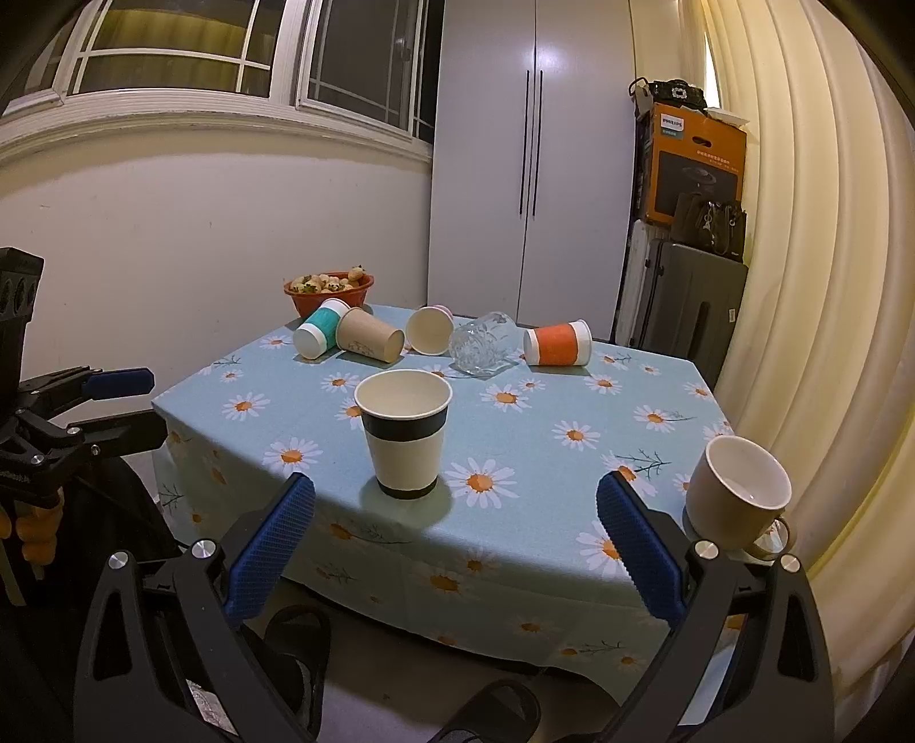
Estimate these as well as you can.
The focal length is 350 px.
Query: Suppose the orange cup and the beige mug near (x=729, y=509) were shifted, keeping their distances from the camera, so it looked straight through both. Which would be in front, the orange cup or the beige mug?
Result: the beige mug
Query: Suppose the beige mug gets towed away from the orange cup. Which side of the beige mug is at the back, left or right?
Result: left
Query: Which side of the orange cup, left or right in the camera view, faces away from the beige mug?
Result: left
Query: When handing tools across in bottom-to-top image order, which of the beige mug or the orange cup passes over first?
Result: the beige mug
